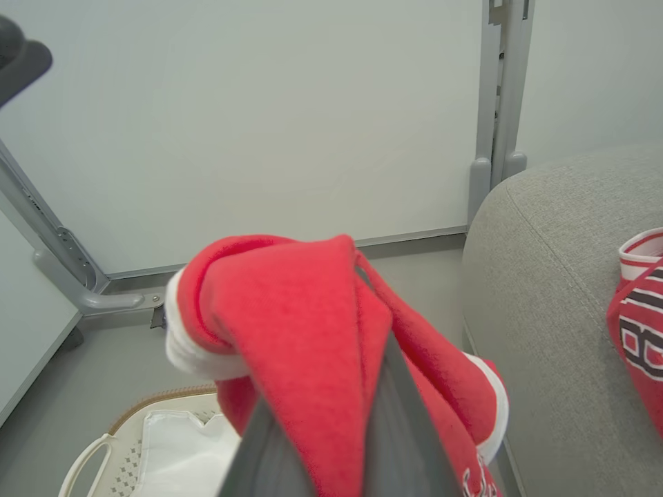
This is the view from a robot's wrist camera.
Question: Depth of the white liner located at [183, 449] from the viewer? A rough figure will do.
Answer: about 49 centimetres

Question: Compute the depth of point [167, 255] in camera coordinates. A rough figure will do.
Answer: about 84 centimetres

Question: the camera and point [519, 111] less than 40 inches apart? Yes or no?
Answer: yes

